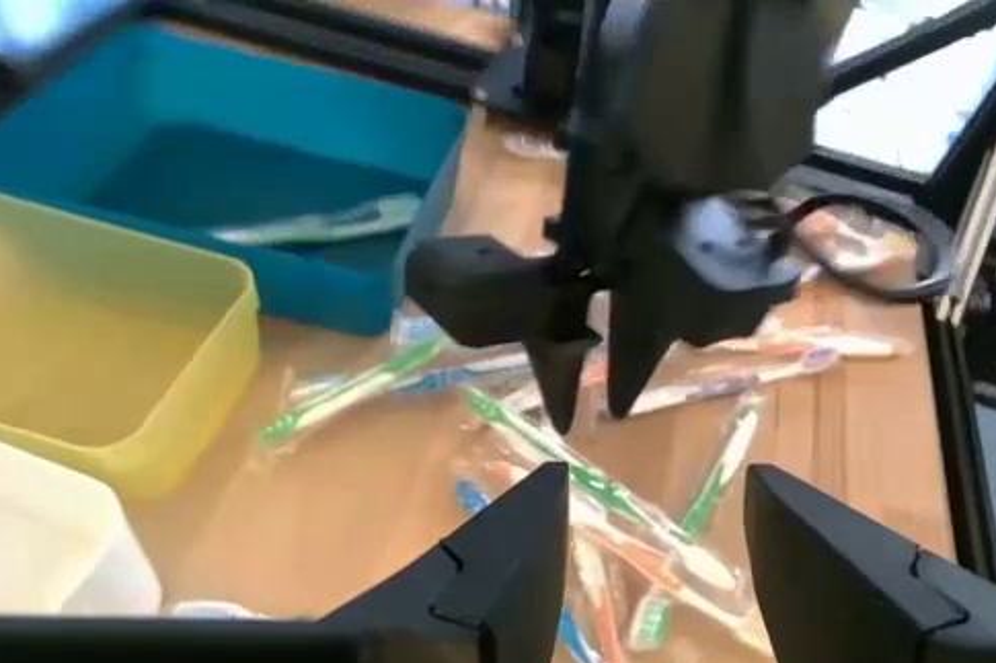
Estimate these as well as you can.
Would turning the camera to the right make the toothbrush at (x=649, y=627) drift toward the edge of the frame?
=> No
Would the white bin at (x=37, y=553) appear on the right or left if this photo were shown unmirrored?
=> Left
